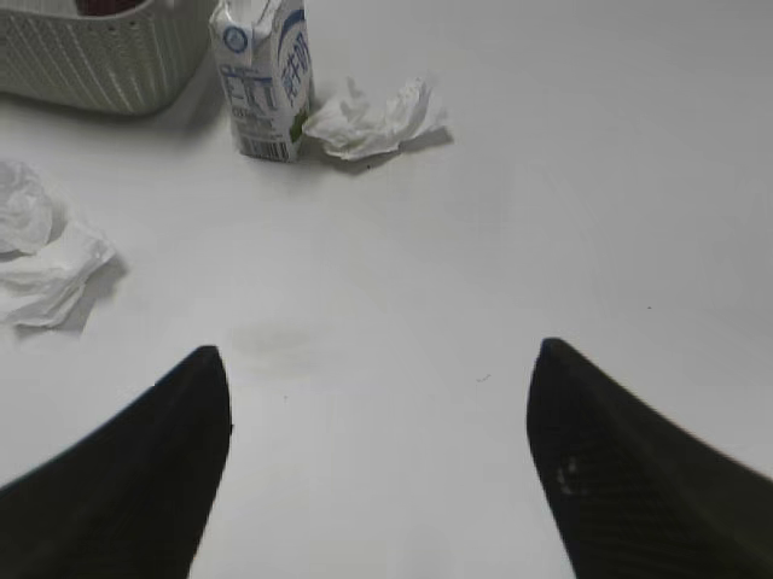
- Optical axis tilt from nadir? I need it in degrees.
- approximately 27 degrees
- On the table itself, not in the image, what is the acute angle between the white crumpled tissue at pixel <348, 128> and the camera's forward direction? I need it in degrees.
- approximately 58 degrees
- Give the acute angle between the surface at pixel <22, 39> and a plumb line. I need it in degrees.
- approximately 5 degrees
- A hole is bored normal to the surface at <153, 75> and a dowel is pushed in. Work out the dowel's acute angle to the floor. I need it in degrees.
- approximately 12 degrees
